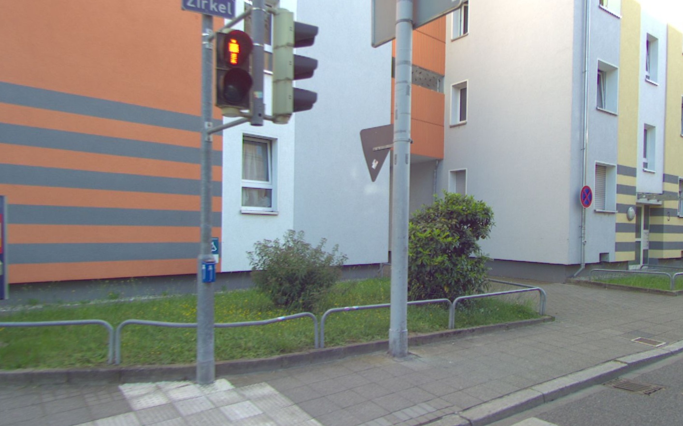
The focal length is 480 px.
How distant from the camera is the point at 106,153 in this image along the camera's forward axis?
792 centimetres

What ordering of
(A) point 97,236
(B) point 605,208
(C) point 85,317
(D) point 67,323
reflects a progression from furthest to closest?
(B) point 605,208 > (A) point 97,236 > (C) point 85,317 > (D) point 67,323

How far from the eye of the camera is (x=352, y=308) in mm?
6973

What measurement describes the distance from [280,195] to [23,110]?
462cm

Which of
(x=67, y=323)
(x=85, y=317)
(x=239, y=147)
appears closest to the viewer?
(x=67, y=323)

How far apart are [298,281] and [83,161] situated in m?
4.03

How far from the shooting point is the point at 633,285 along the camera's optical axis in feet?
37.9

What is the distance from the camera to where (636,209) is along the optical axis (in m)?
14.4

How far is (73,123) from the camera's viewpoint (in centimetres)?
763

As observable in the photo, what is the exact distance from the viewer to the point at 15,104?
282 inches

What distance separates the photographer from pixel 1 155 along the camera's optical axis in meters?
7.03

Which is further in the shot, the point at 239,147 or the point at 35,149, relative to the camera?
the point at 239,147

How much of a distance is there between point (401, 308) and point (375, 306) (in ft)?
1.28

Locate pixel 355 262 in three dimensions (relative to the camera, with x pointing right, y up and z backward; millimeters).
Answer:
(341, -1141, -11432)

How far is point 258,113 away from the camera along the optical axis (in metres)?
3.89

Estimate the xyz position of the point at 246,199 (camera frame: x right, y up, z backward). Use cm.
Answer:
(-195, 25, -987)

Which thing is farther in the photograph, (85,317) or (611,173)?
(611,173)

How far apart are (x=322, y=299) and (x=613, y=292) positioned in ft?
24.9

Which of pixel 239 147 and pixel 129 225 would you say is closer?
pixel 129 225

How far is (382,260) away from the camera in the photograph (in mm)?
11976

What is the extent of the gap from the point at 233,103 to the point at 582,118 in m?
11.8

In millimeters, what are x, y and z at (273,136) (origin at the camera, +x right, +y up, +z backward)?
(-1436, 1537, -10178)

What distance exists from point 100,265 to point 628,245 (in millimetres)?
14157
